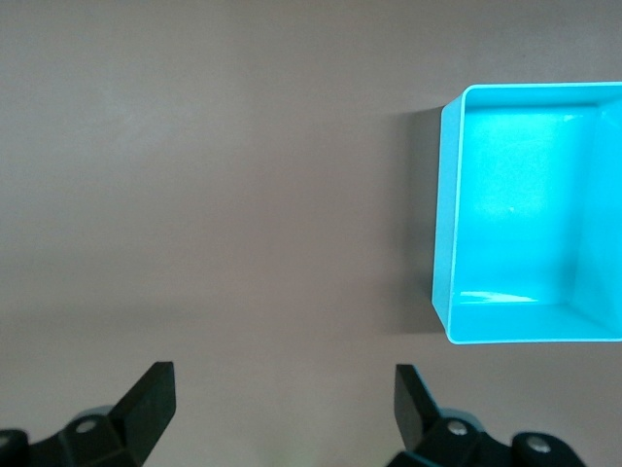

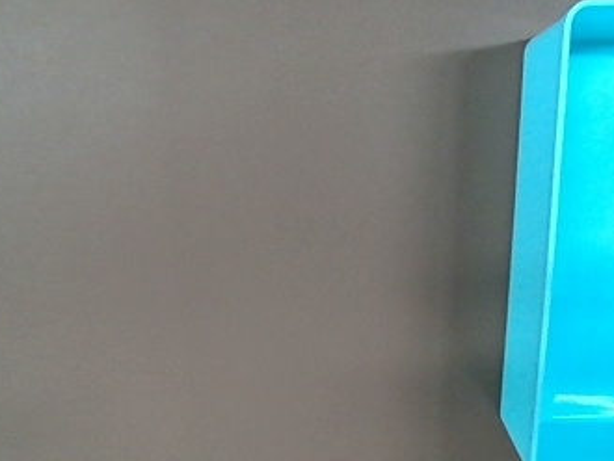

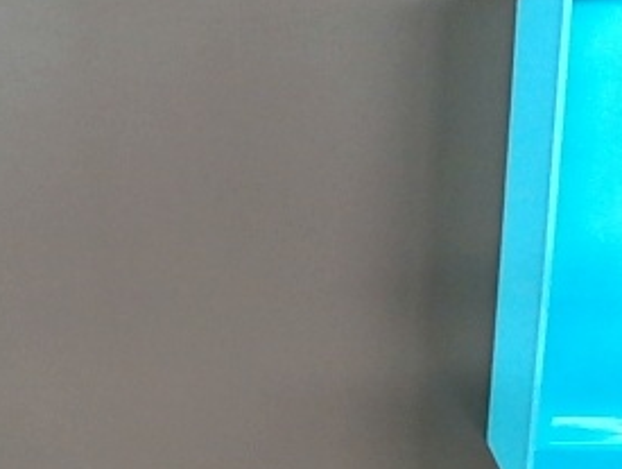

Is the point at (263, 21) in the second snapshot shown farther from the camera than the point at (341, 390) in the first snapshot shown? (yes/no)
No
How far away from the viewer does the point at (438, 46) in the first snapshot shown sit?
45.2 cm
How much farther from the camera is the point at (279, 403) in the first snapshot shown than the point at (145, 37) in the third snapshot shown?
9.1 cm
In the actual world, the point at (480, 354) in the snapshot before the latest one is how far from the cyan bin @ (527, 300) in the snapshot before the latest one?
6.9 cm
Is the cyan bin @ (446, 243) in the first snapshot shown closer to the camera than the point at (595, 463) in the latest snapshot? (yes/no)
Yes
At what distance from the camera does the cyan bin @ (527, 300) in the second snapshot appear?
46.4 cm
